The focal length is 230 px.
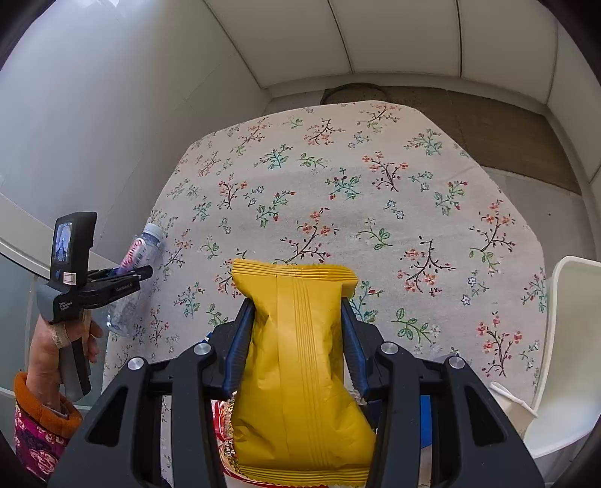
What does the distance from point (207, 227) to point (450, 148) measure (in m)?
0.34

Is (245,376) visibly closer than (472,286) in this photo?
Yes

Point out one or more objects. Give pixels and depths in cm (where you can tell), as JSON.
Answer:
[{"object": "yellow snack bag", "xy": [296, 360], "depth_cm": 8.7}, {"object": "white chair", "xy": [571, 338]}]

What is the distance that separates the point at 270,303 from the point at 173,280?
253 mm

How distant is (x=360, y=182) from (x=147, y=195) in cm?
54.2

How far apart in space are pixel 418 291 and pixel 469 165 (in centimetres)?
16.7

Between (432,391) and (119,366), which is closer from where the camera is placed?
(432,391)

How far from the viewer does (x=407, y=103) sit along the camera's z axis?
2.029 ft

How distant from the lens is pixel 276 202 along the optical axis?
0.888ft

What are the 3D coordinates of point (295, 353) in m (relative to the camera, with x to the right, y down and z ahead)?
(0.000, 0.043, 0.089)

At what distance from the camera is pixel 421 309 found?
0.578 ft

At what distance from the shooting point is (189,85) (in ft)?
1.75

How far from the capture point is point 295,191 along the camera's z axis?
10.51 inches

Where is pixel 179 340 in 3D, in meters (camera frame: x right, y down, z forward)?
(-0.150, 0.118, 0.255)

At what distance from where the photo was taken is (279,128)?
32.4 centimetres

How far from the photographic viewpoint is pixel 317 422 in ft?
0.23

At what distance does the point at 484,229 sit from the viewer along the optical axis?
0.584 feet

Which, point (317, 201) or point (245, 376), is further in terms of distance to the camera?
point (317, 201)
